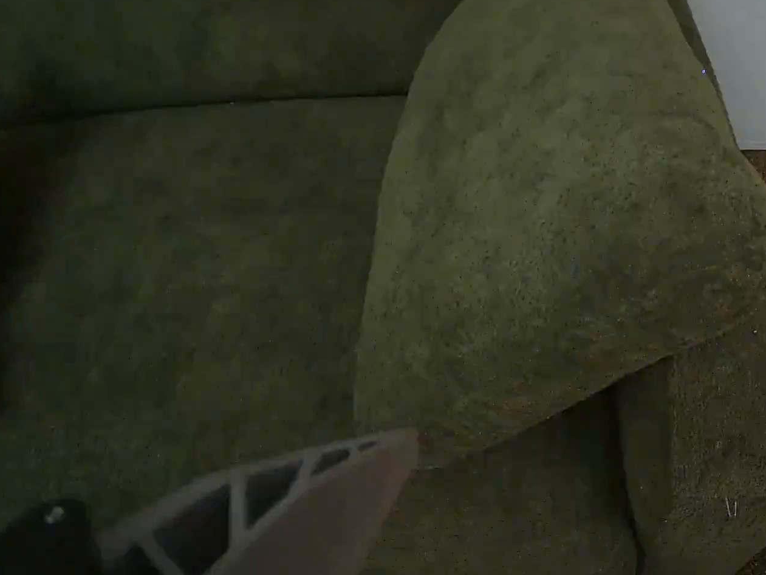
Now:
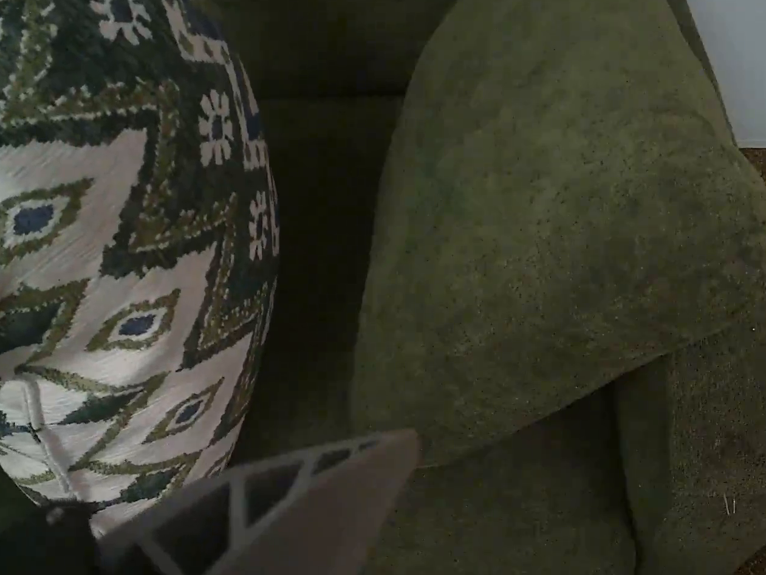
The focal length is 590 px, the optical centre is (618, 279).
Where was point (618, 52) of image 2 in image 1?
[621, 55]
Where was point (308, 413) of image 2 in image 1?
[311, 414]
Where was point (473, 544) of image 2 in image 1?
[475, 546]
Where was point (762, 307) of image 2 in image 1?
[763, 309]
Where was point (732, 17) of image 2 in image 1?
[734, 19]
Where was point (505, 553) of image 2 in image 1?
[506, 554]
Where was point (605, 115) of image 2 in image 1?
[608, 118]
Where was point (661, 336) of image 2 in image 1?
[663, 338]
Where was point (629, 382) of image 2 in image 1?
[631, 384]
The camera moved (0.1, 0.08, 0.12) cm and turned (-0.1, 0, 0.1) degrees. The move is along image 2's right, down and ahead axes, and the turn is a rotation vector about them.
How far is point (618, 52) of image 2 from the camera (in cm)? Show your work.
Same point in image 1: (621, 55)
Lens distortion: small
Corrected for the turn = (621, 55) rotated by (0.1, 0, -0.1) degrees = (621, 54)
Disparity in x = 621 - 618 = 3 px, too small to triangulate
Estimated depth: about 34.3 cm
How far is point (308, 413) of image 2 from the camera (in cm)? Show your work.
Same point in image 1: (311, 414)
Lens distortion: too large to triangulate
Estimated depth: about 43.8 cm
